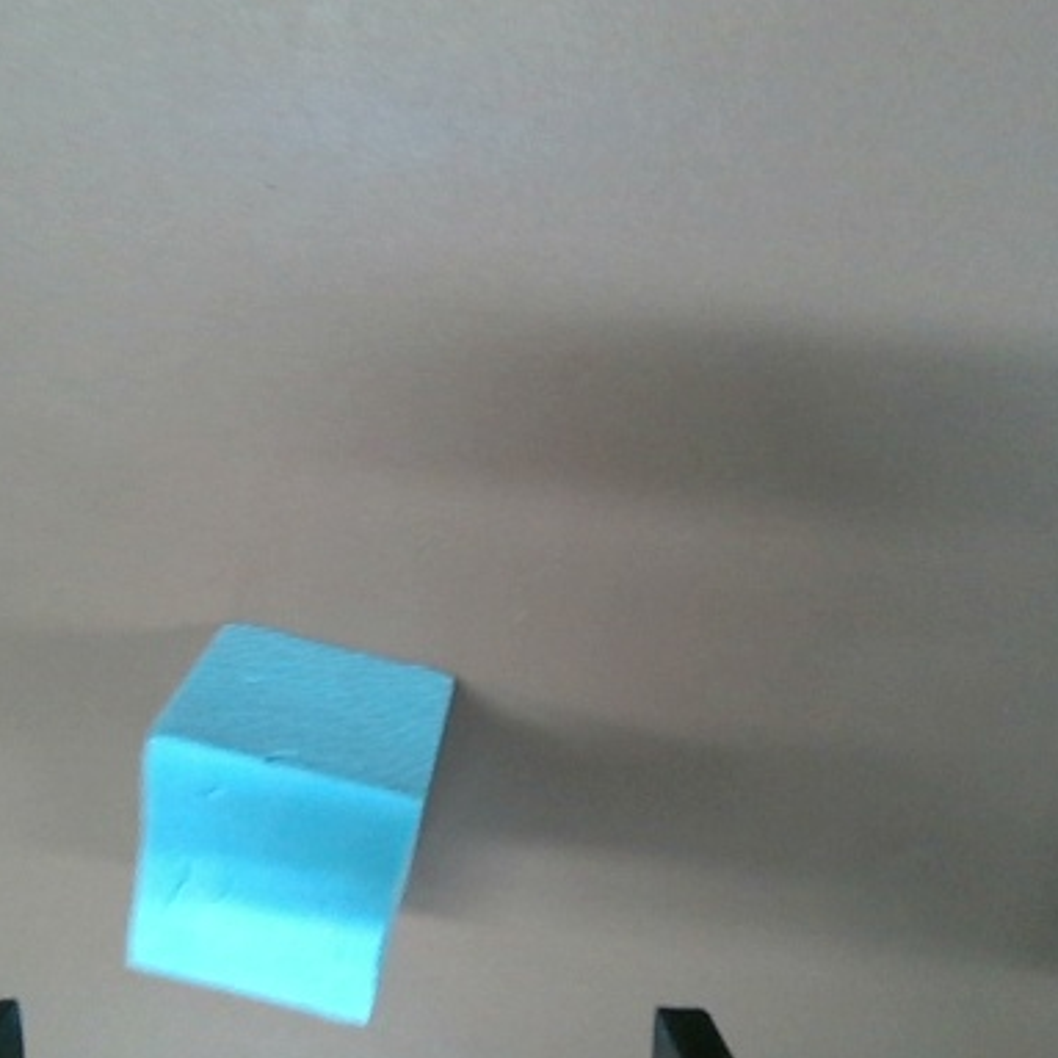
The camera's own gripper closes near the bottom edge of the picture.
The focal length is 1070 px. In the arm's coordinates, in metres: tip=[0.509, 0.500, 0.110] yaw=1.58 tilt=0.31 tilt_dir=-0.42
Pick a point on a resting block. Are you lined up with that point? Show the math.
Resting block: at (291, 749)
Going straight down, the gripper lands at: (402, 814)
Offset right in the picture ≈ -0.025 m
Offset up in the picture ≈ 0.009 m
Picture right, in the arm's axes = (cos(yaw), sin(yaw)) = (cos(1.58), sin(1.58)) = (-0.009, 1.000)
Picture up, in the arm's axes = (-sin(yaw), cos(yaw)) = (-1.000, -0.009)
Move = offset right × picture right + offset up × picture up = -0.025 × (-0.009, 1.000) + 0.009 × (-1.000, -0.009) = (-0.009, -0.025) m
Target = tip + move = (0.509, 0.500) + (-0.009, -0.025) = (0.500, 0.475) m
Length of the move = √((-0.009)² + (-0.025)²) = 0.027 m
Lined up (within 0.02 m)? 0.027 ≥ 0.02, so no
